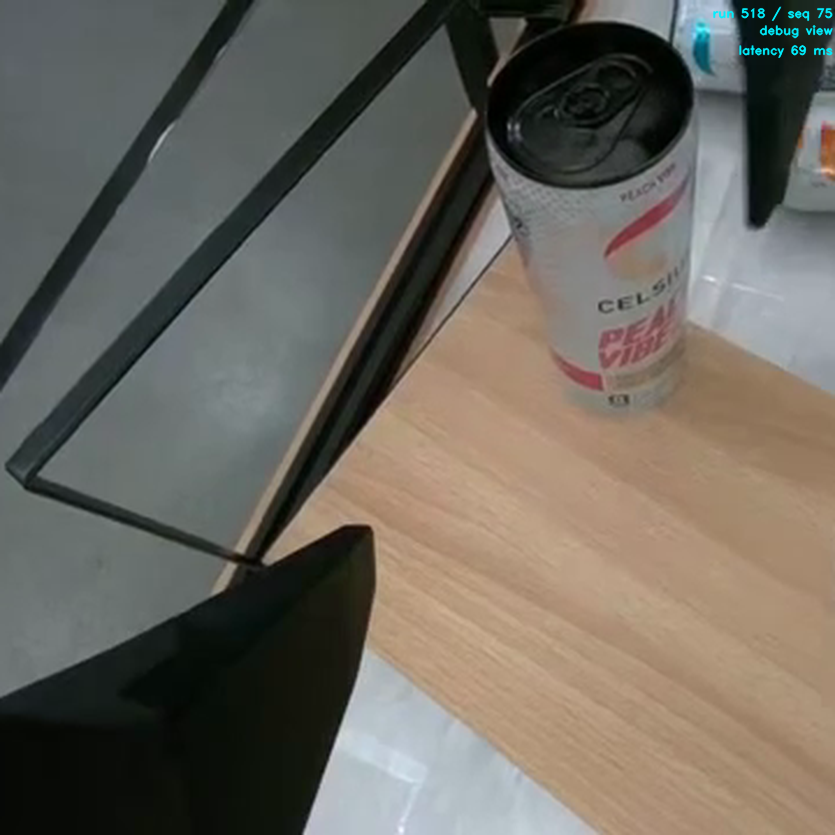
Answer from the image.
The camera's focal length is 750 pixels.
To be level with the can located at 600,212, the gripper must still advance 101 mm.
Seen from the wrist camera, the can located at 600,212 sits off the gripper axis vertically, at 41 mm up.
